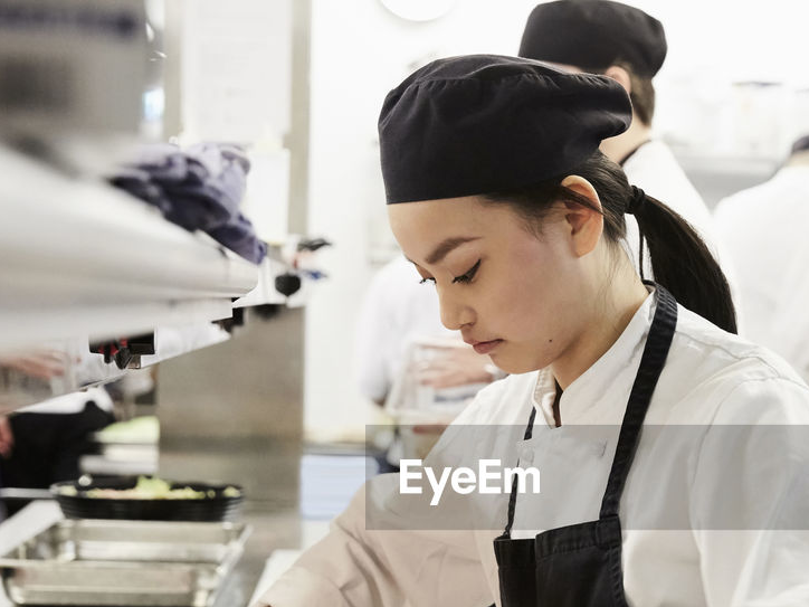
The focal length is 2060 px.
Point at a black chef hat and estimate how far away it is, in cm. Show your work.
Position in the image: (492, 125)
Edge pixels: (383, 144), (629, 102)
Apparent size = √((629 - 383)² + (144 - 102)²) = 250 px
Real size ≈ 20.6 cm
Distance from the camera = focal length · real size / apparent size = 2060 · 20.6 / 250 = 169.7 cm
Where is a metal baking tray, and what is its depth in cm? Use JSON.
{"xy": [121, 562], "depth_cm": 297.5}
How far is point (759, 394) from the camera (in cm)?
171.4
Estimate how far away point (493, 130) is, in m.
1.684
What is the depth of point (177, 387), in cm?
375.3
